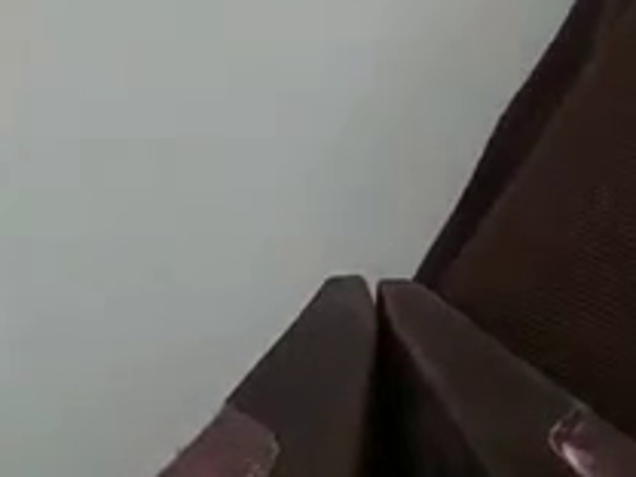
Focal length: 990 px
What is the depth value of the surface at column 347, row 469?
2.7 in
Find the distance between the surface at column 347, row 454 and the camera.
2.7 in
What is the distance between the camera and the surface at column 435, row 383?
3.2 in
How much is the distance from the surface at column 402, row 392 to the surface at column 347, row 469?
0.9 in
